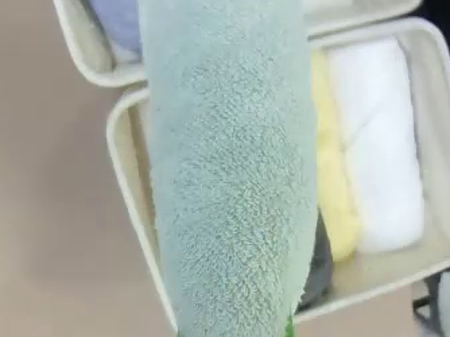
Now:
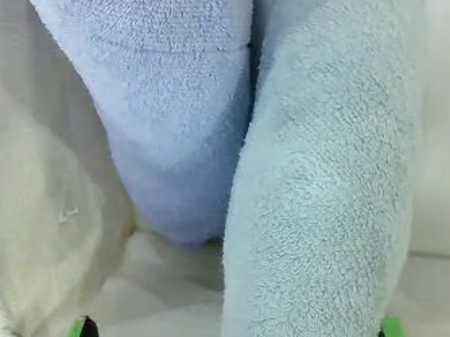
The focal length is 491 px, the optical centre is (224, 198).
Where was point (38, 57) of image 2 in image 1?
out of view
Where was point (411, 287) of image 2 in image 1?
hidden
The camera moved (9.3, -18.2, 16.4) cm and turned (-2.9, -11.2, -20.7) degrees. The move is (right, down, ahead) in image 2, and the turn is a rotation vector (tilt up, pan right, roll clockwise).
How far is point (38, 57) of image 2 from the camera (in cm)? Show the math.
Same point in image 1: out of view, so can't triangulate
Depth by eye ≈ 18.0 cm
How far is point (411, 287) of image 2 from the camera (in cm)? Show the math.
Same point in image 1: hidden, so can't triangulate
Depth by eye ≈ 24.2 cm
